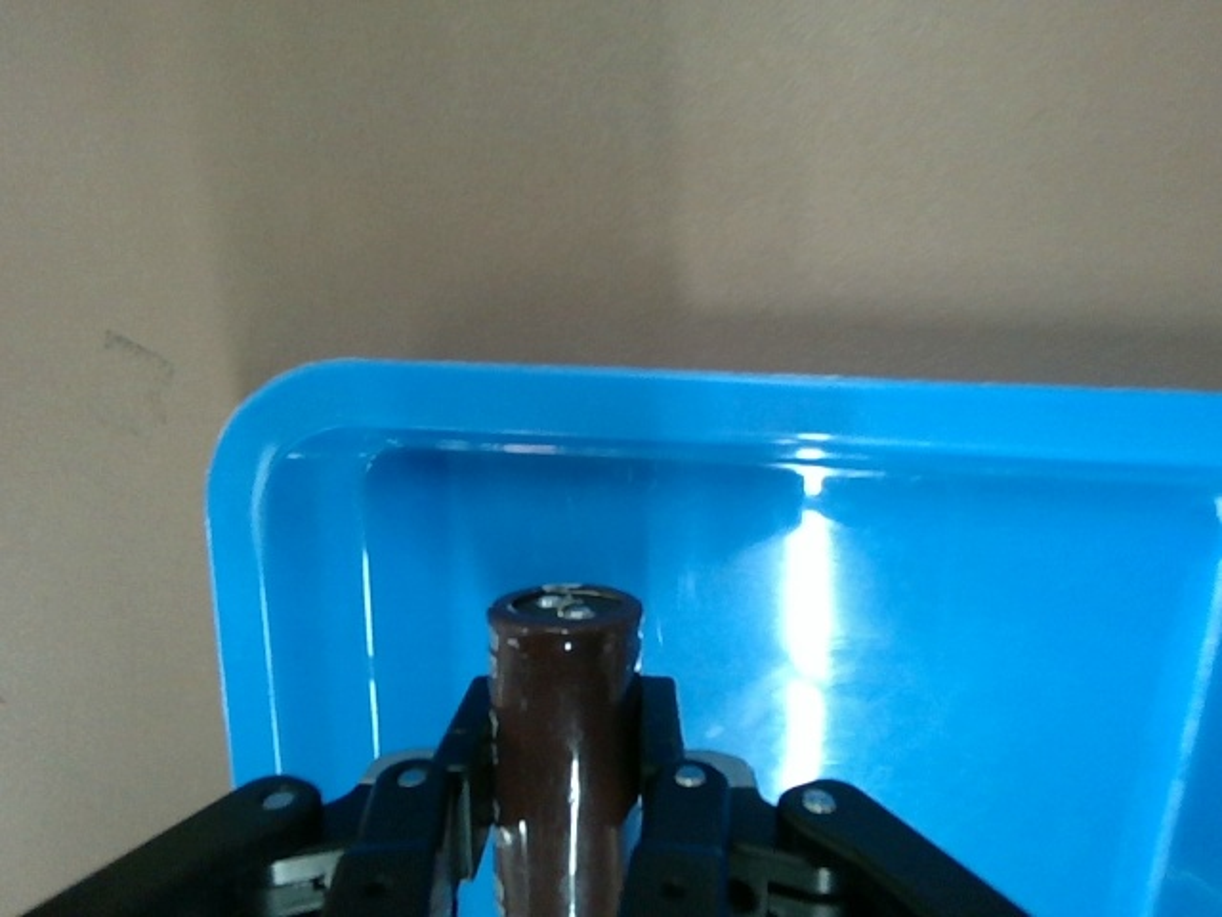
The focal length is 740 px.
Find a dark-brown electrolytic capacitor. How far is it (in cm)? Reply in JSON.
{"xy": [564, 736], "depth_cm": 12.9}
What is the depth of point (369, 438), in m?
0.161
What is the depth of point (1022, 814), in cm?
19.6
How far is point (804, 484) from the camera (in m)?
0.181
